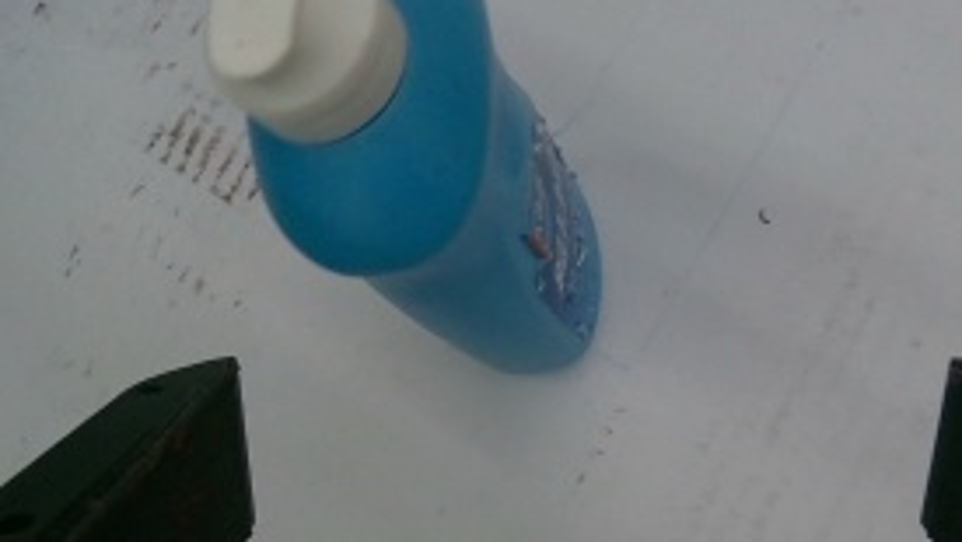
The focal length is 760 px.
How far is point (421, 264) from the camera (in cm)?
15.8
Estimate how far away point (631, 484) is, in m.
0.286
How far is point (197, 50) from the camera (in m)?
0.372
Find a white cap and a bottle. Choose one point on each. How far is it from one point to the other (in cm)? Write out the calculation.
White cap: at (306, 33), depth ≈ 12.7 cm
Bottle: at (418, 180), depth ≈ 14.7 cm
Difference in the image plane ≈ 2.6 cm
Depth difference = 14.7 - 12.7 = 2.0 cm
Straight-line distance = sqrt(difference in the image plane^2 + depth difference^2) = sqrt(2.6^2 + 2.0^2) = 3.3 cm
